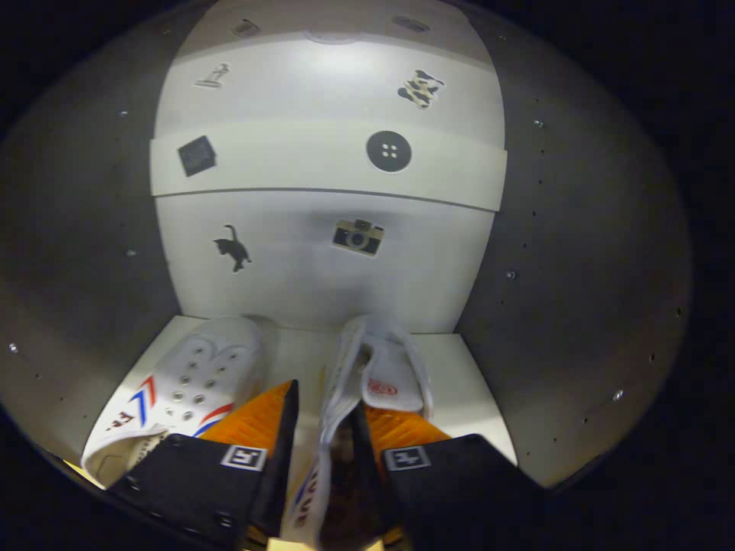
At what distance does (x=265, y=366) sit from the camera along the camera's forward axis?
0.19 metres

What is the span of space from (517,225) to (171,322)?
0.37 meters

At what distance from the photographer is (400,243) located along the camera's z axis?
23.1cm

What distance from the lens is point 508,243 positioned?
0.20m

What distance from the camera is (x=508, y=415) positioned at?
0.504 feet

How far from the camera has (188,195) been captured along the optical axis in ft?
0.59

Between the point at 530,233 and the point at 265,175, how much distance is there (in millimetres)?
227

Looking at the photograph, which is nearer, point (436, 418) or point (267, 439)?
point (267, 439)

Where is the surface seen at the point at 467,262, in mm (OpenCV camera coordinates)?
(104, -16, 247)

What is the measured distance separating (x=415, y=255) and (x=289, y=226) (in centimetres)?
12.0

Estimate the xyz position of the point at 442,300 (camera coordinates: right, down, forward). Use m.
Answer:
(0.083, 0.031, 0.269)

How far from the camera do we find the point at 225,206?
194mm

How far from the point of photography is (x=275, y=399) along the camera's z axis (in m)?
0.11

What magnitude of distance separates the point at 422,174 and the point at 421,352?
0.19 m

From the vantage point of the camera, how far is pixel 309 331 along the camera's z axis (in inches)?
10.32

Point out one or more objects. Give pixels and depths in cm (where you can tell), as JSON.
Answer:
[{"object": "white back panel", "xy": [324, 229], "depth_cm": 21.7}, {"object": "black button", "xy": [388, 151], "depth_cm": 18.7}, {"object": "shoe cabinet", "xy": [63, 252]}, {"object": "dark square", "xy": [197, 155], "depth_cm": 16.3}, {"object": "black cat", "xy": [233, 249], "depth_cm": 21.6}, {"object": "pale shelf floor", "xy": [469, 390], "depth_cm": 19.1}]

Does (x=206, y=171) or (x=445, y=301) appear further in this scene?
(x=445, y=301)

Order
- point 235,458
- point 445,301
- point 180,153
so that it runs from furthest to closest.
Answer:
1. point 445,301
2. point 180,153
3. point 235,458
